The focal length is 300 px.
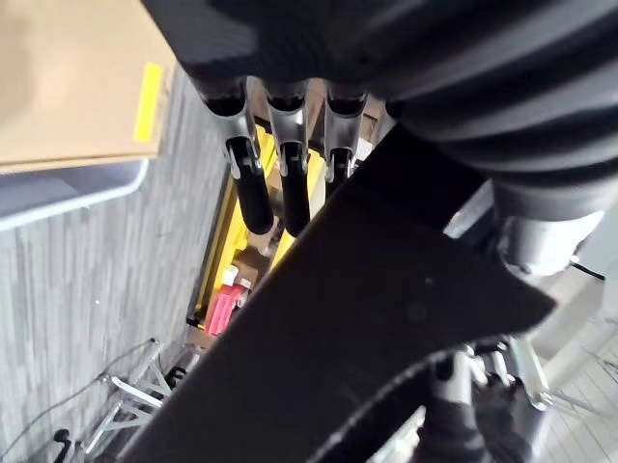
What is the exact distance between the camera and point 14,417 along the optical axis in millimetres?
1207

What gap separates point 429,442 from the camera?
0.134 meters

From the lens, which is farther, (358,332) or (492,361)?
(492,361)

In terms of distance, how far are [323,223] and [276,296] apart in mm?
25

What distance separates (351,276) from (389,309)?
13 mm

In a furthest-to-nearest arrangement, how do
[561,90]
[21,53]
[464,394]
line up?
[21,53]
[464,394]
[561,90]

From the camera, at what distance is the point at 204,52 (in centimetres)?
7.2

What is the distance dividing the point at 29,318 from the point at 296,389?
4.801 feet

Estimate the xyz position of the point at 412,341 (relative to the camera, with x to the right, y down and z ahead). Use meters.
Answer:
(0.024, 0.023, 0.076)

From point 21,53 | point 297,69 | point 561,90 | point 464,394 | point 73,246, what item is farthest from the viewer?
point 73,246

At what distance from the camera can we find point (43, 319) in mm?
1163

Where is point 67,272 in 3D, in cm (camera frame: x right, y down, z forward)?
(-97.3, 9.0, 117.6)

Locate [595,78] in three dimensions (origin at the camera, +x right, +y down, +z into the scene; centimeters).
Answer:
(4.0, -2.4, 4.3)

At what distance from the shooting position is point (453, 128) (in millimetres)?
61

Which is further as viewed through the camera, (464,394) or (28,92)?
(28,92)

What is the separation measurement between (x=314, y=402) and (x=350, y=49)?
8.0 centimetres

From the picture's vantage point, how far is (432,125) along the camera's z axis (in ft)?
0.216

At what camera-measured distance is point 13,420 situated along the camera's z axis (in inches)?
47.59

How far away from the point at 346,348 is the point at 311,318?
1.2 centimetres

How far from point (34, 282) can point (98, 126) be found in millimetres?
1010

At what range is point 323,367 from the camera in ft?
0.260

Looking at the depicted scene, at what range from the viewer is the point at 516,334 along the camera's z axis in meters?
0.073

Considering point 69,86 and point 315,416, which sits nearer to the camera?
point 315,416
